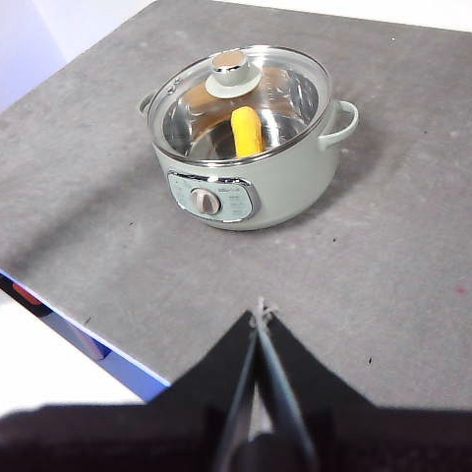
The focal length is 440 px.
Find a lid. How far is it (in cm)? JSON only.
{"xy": [265, 94], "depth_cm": 61.9}
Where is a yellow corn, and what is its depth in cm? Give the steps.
Position in the image: (247, 130)
Opposite edges: (233, 133), (260, 129)
Apparent size = sqrt((260 - 233)^2 + (133 - 129)^2) = 27 px
Real size ≈ 3.8 cm
Depth = focal length * real size / apparent size = 440 * 3.8 / 27 = 61.9 cm
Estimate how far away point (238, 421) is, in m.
0.092
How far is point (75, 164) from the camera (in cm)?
75.5
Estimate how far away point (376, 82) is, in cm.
74.9
